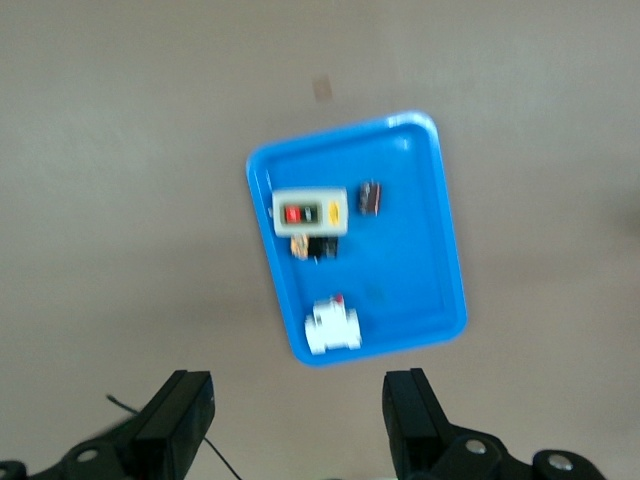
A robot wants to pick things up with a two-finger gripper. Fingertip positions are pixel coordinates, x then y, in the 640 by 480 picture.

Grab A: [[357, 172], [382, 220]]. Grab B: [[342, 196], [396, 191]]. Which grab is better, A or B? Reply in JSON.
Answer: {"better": "A", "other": "blocked"}

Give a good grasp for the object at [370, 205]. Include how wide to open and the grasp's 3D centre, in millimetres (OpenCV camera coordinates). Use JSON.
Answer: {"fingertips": [[367, 172], [370, 221]], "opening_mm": 71, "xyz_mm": [65, -68, 555]}

